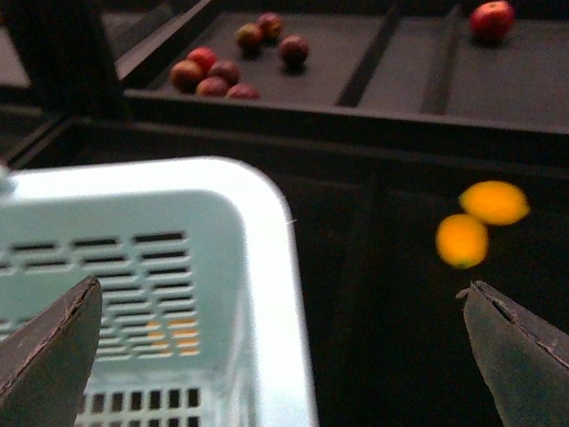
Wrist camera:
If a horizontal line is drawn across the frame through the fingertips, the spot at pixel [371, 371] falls below it.
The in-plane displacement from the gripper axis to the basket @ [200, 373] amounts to 43 mm to the left and 206 mm down.
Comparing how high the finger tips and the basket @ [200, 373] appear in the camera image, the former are higher.
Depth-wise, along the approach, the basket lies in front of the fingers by 140 mm.
